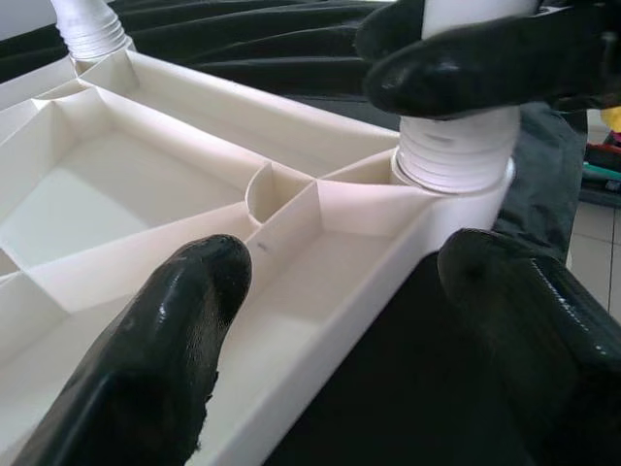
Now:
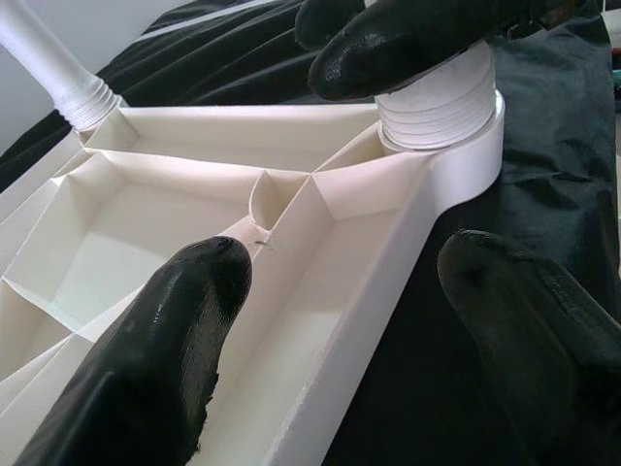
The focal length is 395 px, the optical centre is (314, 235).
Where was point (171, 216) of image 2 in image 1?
[155, 177]
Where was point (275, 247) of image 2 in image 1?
[262, 241]
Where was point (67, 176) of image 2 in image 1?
[51, 102]
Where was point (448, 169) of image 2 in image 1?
[448, 215]
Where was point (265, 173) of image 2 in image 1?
[269, 164]
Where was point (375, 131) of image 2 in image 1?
[389, 157]
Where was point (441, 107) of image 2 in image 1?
[461, 156]
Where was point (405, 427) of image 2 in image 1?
[348, 450]
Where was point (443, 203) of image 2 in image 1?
[433, 244]
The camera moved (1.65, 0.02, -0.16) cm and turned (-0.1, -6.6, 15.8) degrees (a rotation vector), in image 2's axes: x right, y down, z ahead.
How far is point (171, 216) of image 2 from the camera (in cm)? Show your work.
Match in image 1: (155, 177)
Lens distortion: small
With the camera's turn undone = (155, 177) rotated by (0.1, 6.6, -15.8) degrees = (196, 216)
Parallax in x = 196 - 171 = 25 px
Pixels from centre = 196 - 314 = -118 px
Depth = (focal length × move right - pixels from centre × move ahead) / parallax = (395 × 1.65 - (-118) × (-0.16)) / 25 = (651.75 - 18.88) / 25 = 632.87 / 25 = 25.3 cm
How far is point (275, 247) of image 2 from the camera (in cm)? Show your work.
Match in image 1: (262, 241)
Lens distortion: small
With the camera's turn undone = (262, 241) rotated by (0.1, 6.6, -15.8) degrees = (311, 248)
Parallax in x = 311 - 275 = 36 px
Pixels from centre = 311 - 314 = -3 px
Depth = (focal length × move right - pixels from centre × move ahead) / parallax = (395 × 1.65 - (-3) × (-0.16)) / 36 = (651.75 - 0.48) / 36 = 651.27 / 36 = 18.1 cm
